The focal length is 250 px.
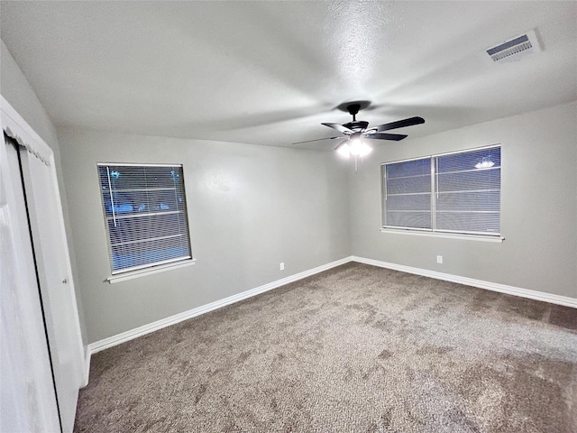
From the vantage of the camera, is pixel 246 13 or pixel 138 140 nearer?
pixel 246 13

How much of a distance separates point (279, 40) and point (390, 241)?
4.19 metres

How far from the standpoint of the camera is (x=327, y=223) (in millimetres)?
5004

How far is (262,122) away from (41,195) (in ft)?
6.62

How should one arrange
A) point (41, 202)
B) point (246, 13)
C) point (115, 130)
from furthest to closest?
point (115, 130)
point (41, 202)
point (246, 13)

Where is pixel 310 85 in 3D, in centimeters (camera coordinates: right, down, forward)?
(17, -104, 194)

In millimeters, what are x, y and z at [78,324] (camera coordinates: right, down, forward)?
(-1921, 988, 2250)

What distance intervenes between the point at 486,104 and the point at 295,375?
3.33 metres

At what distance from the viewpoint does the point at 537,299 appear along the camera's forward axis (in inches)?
126

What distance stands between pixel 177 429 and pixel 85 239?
213 centimetres

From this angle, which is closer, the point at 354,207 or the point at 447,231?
the point at 447,231

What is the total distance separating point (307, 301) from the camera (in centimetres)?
357

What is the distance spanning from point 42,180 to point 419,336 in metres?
3.64

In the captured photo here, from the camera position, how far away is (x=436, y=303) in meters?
3.29

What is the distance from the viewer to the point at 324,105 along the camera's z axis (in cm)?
237

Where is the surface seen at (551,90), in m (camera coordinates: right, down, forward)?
(2.53, -1.21, 2.37)

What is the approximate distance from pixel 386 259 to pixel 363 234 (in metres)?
0.66

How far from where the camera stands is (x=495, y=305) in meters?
3.14

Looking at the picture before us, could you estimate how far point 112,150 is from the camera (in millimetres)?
2791

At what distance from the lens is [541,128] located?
302 cm

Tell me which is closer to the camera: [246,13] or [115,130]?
[246,13]

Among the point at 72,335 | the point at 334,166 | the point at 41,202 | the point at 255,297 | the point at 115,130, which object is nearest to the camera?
the point at 41,202

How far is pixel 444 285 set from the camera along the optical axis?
385 centimetres
